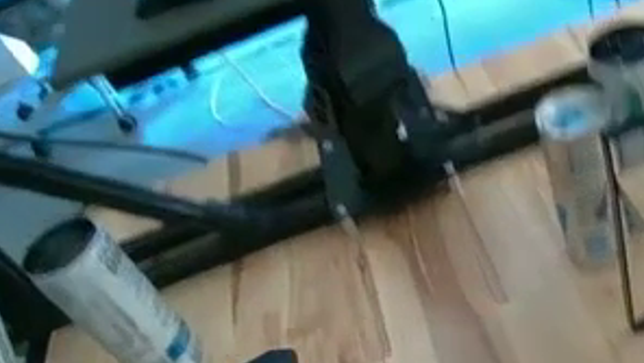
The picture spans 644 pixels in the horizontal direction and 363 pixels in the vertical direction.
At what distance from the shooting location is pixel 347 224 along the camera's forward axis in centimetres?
67.4

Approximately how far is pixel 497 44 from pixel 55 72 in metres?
1.701

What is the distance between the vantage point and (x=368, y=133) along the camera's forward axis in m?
0.651

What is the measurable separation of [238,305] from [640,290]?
0.355 m

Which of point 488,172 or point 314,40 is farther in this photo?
point 488,172

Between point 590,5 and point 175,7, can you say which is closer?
point 175,7

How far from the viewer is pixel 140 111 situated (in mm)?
3047

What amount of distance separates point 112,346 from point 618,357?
0.379m

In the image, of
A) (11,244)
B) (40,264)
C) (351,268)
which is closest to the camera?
(40,264)

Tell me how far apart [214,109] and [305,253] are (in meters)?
2.214

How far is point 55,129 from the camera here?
10.305ft

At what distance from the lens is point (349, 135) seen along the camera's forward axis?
2.129 feet

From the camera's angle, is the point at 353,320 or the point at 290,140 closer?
the point at 353,320

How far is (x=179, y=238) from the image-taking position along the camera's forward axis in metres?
0.752

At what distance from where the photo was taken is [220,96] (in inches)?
113.85

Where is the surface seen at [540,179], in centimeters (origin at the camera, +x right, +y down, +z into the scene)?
(20.1, -0.4, 63.0)

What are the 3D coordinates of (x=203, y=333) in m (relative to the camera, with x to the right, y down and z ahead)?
(-0.102, 0.136, 0.652)

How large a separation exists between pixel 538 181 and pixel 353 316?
0.683 feet

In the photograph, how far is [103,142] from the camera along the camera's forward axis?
293.9 cm

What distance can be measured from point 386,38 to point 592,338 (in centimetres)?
28.7

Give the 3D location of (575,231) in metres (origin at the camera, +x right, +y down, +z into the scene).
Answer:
(0.193, 0.037, 0.516)

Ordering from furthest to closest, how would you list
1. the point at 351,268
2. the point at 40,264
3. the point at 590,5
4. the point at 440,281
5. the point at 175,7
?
the point at 590,5, the point at 175,7, the point at 351,268, the point at 440,281, the point at 40,264

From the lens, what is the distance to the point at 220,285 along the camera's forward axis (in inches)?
27.26
